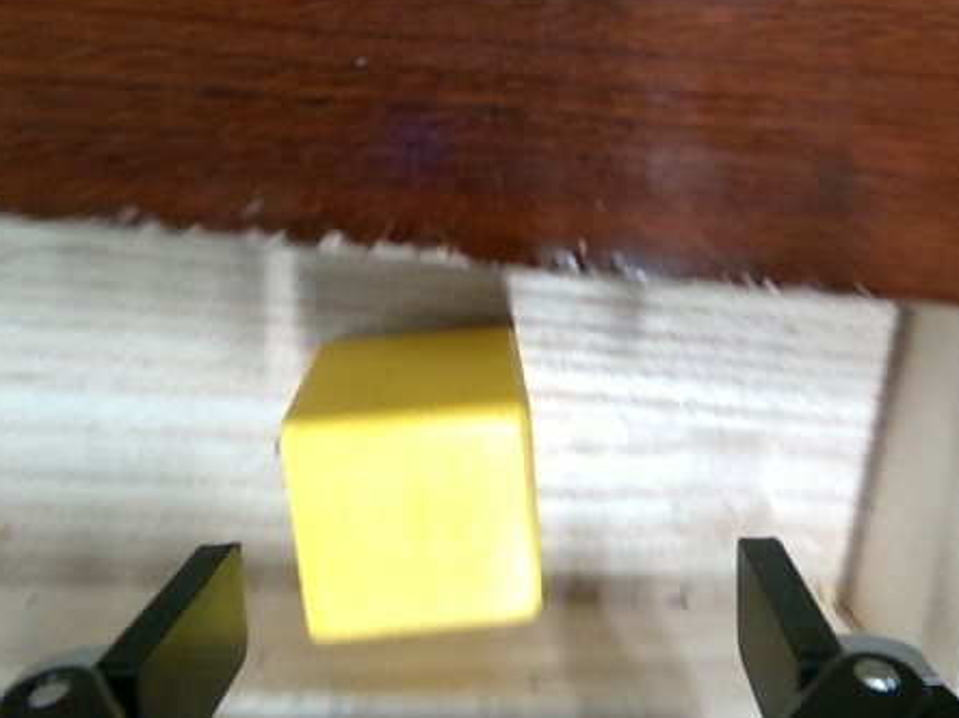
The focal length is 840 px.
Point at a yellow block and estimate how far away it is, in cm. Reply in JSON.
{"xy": [408, 429], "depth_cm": 16.4}
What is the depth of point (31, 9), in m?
0.109
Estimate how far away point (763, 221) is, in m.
0.122
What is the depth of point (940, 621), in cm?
19.7
